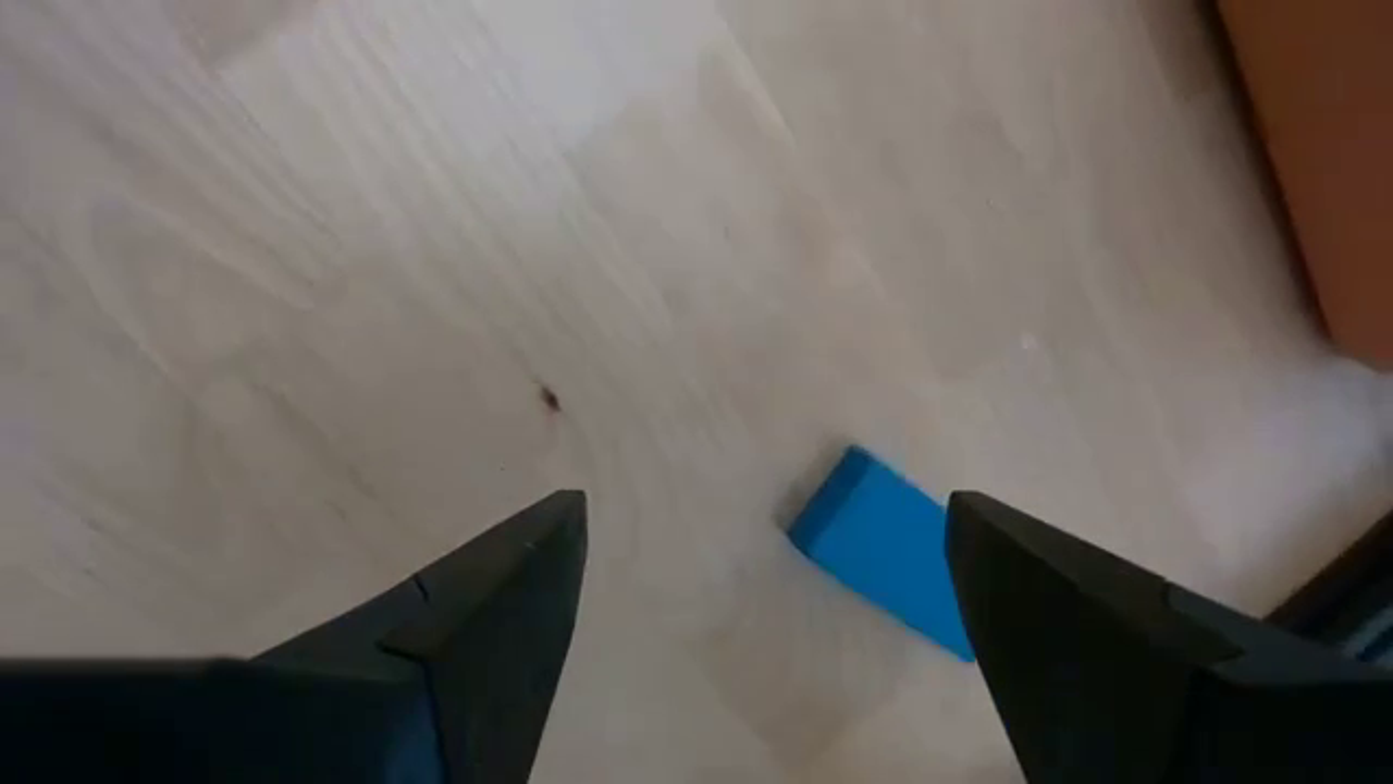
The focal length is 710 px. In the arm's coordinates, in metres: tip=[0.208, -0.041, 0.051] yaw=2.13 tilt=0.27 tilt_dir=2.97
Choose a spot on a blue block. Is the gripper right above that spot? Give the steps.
Blue block: pixel (884, 547)
Spot straight below the gripper: (696, 429)
Error right in the picture ~ 0.045 m
Error up in the picture ~ -0.028 m
Picture right, in the arm's axes = (cos(yaw), sin(yaw)) = (cos(2.13), sin(2.13)) = (-0.531, 0.848)
Picture up, in the arm's axes = (-sin(yaw), cos(yaw)) = (-0.848, -0.531)
Move = error right * picture right + error up * picture up = 0.045 * (-0.531, 0.848) + (-0.028) * (-0.848, -0.531) = (0.000, 0.053) m
New position = tip + move = (0.208, -0.041) + (0.000, 0.053) = (0.208, 0.012) m
Distance to move = sqrt(0.000**2 + 0.053**2) = 0.053 m
Lined up (within 0.02 m)? 0.053 >= 0.02, so no
